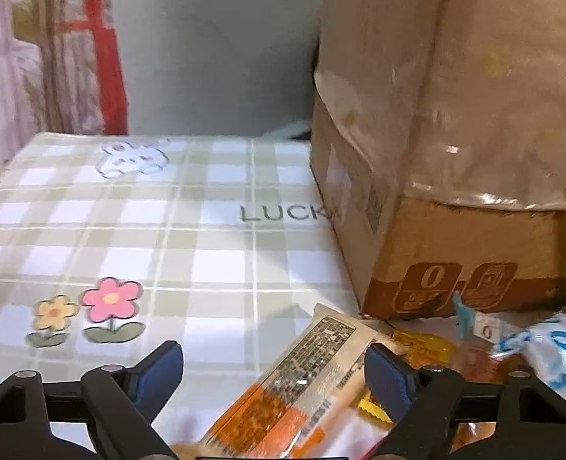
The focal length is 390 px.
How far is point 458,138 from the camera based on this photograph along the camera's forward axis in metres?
0.16

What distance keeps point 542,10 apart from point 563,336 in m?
0.14

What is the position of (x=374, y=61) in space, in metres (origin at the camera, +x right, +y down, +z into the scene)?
(0.048, -0.089, 0.189)

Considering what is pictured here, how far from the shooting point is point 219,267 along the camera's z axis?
263 millimetres

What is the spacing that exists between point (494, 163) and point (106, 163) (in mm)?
340

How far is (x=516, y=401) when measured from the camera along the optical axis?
2.86 inches

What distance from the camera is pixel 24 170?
13.68 inches

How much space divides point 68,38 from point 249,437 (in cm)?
58.2

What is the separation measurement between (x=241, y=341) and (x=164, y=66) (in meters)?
1.04

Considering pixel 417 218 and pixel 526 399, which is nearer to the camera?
pixel 526 399

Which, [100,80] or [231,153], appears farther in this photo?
[100,80]

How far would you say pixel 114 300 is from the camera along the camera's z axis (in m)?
0.23

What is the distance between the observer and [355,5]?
0.21 meters

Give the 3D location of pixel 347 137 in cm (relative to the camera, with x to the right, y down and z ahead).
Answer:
(3.7, -5.3, 22.0)

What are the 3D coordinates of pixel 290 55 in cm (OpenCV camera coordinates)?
(3.1, -67.6, 141.7)

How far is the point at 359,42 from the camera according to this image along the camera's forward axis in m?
0.21

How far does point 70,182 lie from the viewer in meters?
0.33

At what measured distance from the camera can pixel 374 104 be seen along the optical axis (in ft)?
0.63

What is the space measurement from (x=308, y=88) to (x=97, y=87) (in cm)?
114.2

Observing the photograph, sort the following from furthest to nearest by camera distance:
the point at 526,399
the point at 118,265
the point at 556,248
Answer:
the point at 118,265, the point at 556,248, the point at 526,399

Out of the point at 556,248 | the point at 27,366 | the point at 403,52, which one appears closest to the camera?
the point at 403,52

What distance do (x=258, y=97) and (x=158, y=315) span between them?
130.9cm

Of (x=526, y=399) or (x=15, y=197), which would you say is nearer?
(x=526, y=399)
